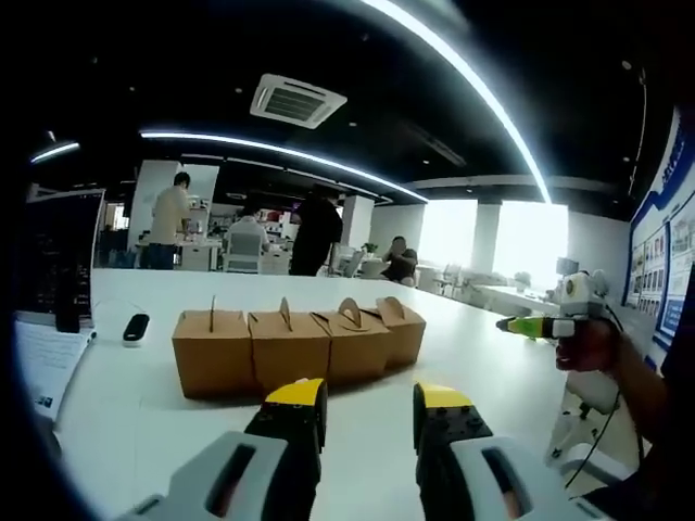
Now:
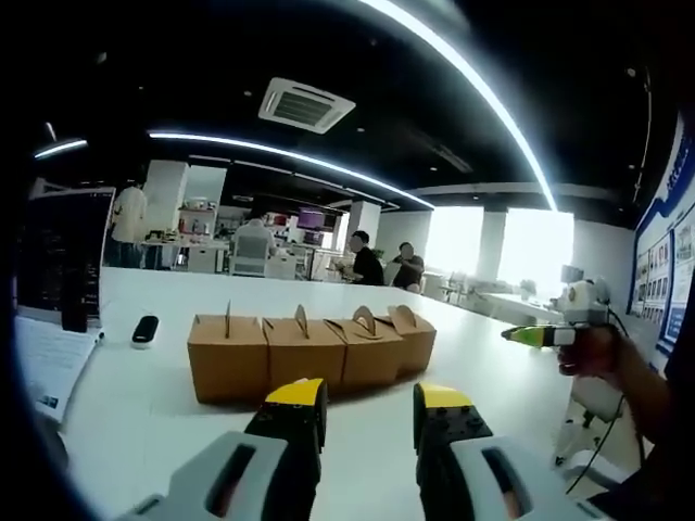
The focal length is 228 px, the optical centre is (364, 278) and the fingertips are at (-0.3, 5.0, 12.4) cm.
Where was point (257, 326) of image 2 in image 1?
[243, 320]
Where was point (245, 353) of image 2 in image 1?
[230, 347]
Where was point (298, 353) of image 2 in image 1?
[282, 346]
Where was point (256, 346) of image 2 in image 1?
[240, 340]
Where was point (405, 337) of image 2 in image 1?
[392, 328]
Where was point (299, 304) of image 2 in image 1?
[284, 297]
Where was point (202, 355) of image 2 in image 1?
[187, 349]
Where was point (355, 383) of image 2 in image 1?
[342, 375]
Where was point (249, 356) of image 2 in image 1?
[234, 350]
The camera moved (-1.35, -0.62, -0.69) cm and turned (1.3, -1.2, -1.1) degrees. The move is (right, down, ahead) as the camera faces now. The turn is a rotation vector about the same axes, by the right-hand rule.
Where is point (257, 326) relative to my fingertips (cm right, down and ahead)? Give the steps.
Match in image 1: (243, 320)
Lens distortion: too large to triangulate
Depth by eye ≈ 27.2 cm
Right of the camera ≈ -13.9 cm
Down from the camera ≈ 6.2 cm
From the fingertips = (right, down, depth) - fingertips = (-13.9, 6.2, 27.2) - (-0.3, 5.0, 12.4) = (-13.6, 1.2, 14.8) cm
Would closing now pinch that exact spot? no
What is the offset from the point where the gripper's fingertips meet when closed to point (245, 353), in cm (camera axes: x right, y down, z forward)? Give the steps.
Match in image 1: (230, 347)
Lens distortion: too large to triangulate
Depth by eye ≈ 22.0 cm
Right of the camera ≈ -13.1 cm
Down from the camera ≈ 8.3 cm
From the fingertips = (right, down, depth) - fingertips = (-13.1, 8.3, 22.0) - (-0.3, 5.0, 12.4) = (-12.8, 3.3, 9.6) cm
Would closing now pinch that exact spot? no
